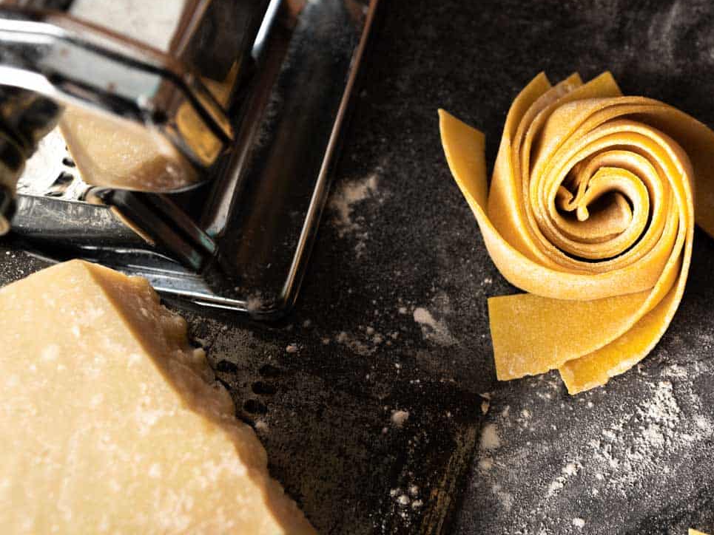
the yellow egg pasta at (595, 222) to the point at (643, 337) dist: 3.9 cm.
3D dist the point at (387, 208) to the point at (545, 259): 6.1 cm.
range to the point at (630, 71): 39.9 cm.
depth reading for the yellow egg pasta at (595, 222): 37.1 cm.
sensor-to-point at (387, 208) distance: 38.8 cm.
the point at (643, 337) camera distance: 36.0 cm.
